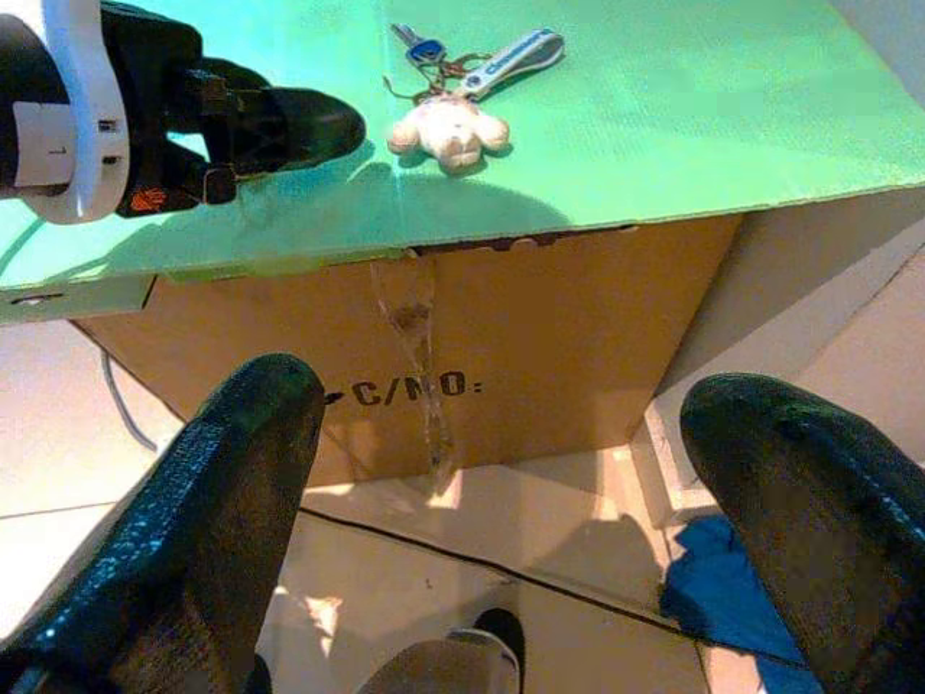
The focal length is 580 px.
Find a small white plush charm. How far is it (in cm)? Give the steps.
Position in the image: (448, 126)
Edges: (405, 117), (502, 148)
Apparent size = sqrt((502 - 405)^2 + (148 - 117)^2) = 102 px
Actual size: about 4.8 cm
Distance from the camera = focal length * actual size / apparent size = 580 * 4.8 / 102 = 27.3 cm
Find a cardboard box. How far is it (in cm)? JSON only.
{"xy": [554, 339], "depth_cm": 51.3}
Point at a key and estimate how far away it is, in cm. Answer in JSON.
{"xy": [425, 51], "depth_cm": 33.8}
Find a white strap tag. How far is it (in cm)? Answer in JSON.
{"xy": [535, 51], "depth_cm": 31.3}
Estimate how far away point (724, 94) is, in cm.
30.6
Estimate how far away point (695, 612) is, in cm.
67.5
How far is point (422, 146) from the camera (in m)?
0.278
